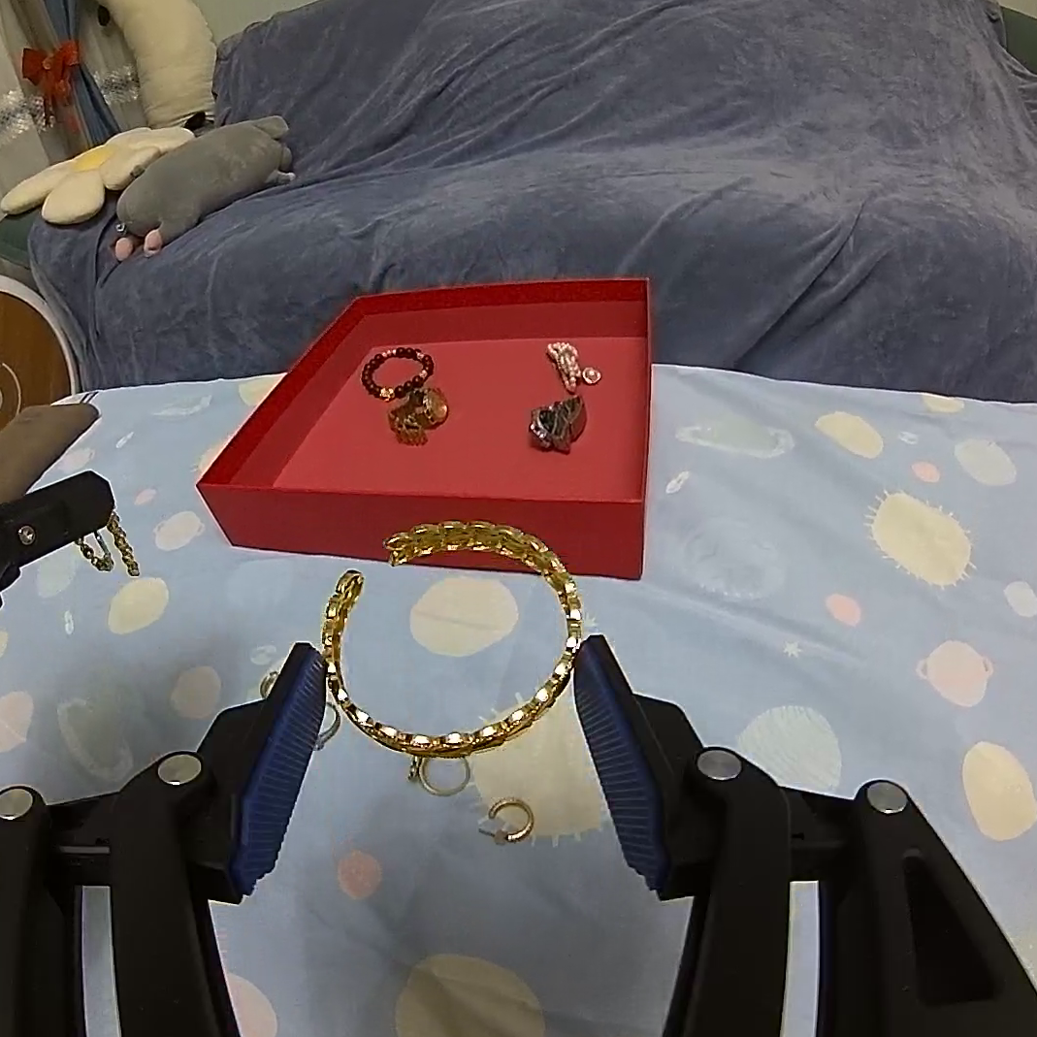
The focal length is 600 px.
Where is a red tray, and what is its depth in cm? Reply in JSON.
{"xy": [301, 507], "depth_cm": 29.9}
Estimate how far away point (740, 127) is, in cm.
83.0
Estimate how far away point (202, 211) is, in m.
1.069
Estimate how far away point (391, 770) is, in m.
0.223
